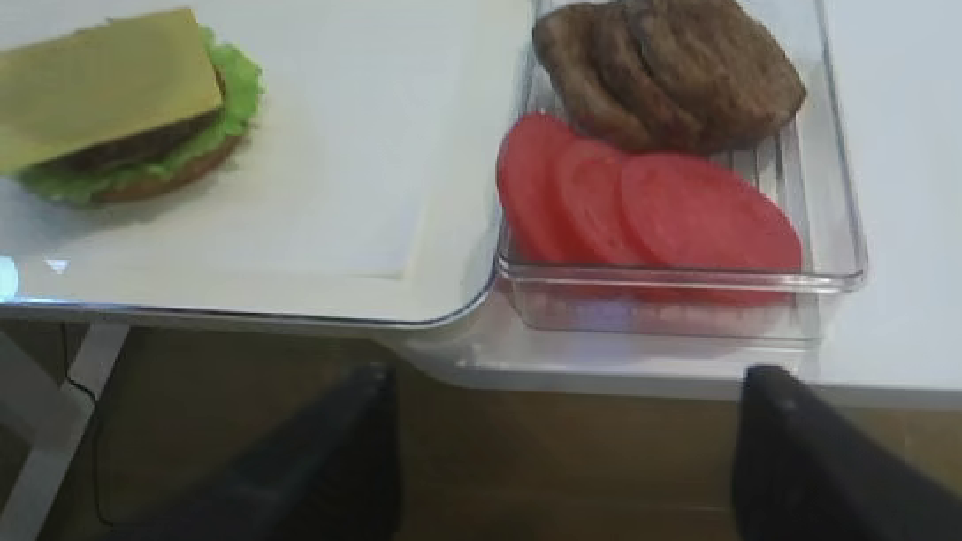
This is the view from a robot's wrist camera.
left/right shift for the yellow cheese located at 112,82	left 8 in
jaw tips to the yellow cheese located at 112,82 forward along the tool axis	11 in
